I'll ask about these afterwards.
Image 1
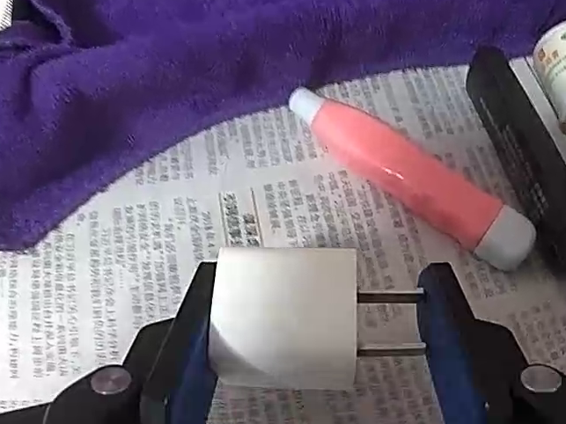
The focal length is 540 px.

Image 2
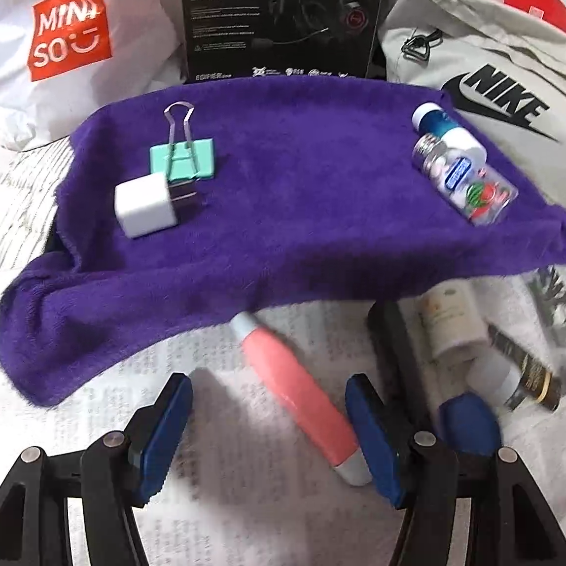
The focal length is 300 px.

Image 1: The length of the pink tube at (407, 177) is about 8.8 centimetres.
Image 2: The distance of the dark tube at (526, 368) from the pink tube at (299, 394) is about 12.4 centimetres.
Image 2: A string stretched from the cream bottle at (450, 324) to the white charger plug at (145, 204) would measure 15.3 centimetres.
